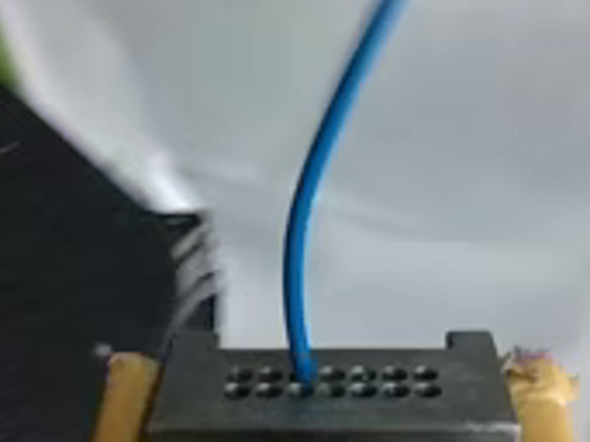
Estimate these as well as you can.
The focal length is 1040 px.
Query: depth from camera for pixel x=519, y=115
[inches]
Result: Approximately 18.6 in.
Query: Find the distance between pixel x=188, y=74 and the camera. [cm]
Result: Estimated at 56.3 cm.
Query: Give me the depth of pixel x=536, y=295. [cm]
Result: That's 53.5 cm.
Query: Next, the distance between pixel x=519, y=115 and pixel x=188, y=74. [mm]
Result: The distance is about 187 mm.
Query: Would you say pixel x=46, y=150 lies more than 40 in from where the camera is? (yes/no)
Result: no
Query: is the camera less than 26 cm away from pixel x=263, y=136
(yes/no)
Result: no
